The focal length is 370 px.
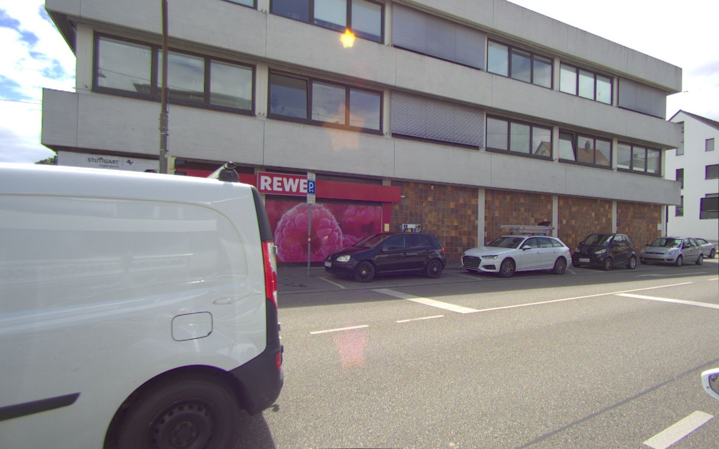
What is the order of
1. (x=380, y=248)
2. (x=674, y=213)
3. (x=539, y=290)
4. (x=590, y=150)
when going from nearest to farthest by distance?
(x=539, y=290) → (x=380, y=248) → (x=590, y=150) → (x=674, y=213)

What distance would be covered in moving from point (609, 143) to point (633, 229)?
220 inches

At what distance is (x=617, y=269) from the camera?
1549 cm

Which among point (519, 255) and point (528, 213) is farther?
point (528, 213)

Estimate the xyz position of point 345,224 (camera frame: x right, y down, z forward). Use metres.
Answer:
(-0.69, -0.11, 14.86)

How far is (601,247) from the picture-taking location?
52.5ft

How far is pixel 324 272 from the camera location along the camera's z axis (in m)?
12.0

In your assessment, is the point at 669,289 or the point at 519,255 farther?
the point at 519,255

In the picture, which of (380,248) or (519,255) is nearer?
(380,248)

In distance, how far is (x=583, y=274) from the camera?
13261 mm

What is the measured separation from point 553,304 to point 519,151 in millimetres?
13446

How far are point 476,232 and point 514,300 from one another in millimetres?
10107

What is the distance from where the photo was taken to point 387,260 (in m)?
11.2

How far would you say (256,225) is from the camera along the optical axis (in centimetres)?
237

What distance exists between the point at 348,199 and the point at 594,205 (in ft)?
51.8

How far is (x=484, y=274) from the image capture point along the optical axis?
42.3 ft

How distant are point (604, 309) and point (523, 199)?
13.0 meters

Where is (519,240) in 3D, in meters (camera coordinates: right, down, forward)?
(5.65, 0.45, 13.26)

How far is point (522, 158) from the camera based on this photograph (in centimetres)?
1831

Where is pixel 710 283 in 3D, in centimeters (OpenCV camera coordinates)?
(1031, 159, 1093)

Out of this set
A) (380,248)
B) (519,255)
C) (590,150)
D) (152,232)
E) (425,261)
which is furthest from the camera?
(590,150)

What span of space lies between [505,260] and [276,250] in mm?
11798

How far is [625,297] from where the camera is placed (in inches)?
329
